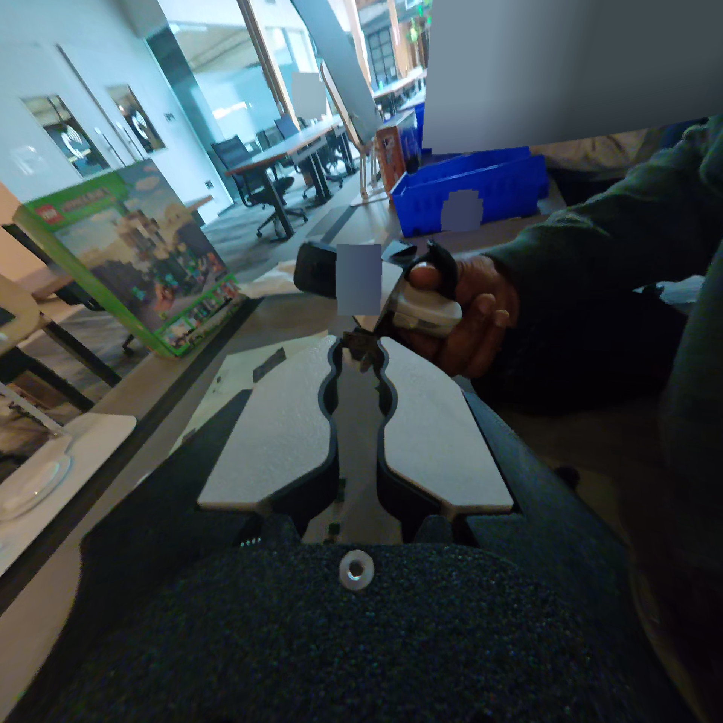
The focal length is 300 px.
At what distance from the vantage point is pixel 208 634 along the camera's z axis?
42 millimetres

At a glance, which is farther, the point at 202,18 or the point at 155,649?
the point at 202,18

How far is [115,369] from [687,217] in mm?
2873

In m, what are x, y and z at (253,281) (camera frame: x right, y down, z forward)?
(-0.211, -0.155, 0.590)

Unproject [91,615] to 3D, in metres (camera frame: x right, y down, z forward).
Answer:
(-0.042, 0.039, 0.047)

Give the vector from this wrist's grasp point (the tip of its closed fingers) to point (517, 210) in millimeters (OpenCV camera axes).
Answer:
(306, -286, 449)

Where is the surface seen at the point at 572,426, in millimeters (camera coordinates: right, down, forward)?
(172, 53, 246)

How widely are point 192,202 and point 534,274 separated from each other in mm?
2466

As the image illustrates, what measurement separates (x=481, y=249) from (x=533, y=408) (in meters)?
0.35

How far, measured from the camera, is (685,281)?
326mm

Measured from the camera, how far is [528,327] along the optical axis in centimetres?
31.3

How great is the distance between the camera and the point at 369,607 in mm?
45

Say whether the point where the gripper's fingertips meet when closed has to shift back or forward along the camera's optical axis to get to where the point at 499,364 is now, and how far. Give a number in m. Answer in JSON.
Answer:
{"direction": "forward", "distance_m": 0.149}

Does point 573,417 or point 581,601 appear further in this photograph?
point 573,417

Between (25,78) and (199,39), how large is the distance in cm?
243.3

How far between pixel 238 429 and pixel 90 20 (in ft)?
22.08

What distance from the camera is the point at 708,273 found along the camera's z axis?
0.18 metres

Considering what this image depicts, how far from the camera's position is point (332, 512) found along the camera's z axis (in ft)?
0.83

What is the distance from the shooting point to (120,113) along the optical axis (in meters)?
4.21

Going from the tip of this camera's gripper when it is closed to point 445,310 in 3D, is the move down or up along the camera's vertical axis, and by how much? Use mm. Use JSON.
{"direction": "up", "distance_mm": 21}

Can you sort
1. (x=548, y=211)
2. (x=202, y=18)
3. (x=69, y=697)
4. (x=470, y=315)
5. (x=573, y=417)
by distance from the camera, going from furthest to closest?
(x=202, y=18)
(x=548, y=211)
(x=573, y=417)
(x=470, y=315)
(x=69, y=697)

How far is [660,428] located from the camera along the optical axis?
22.2 cm

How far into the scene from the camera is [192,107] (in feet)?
16.30

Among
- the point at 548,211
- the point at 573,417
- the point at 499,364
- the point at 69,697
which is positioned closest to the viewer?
the point at 69,697

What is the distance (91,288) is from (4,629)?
16.62 inches

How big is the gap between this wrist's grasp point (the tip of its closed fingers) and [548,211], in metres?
0.62

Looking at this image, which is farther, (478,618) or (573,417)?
(573,417)
